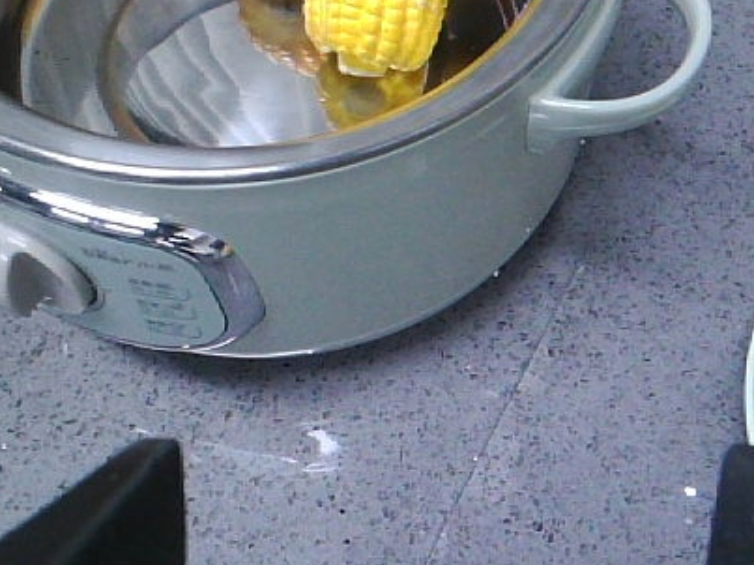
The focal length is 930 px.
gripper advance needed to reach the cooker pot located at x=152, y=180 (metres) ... 0.129
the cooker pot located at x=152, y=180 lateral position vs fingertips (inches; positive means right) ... -3.1
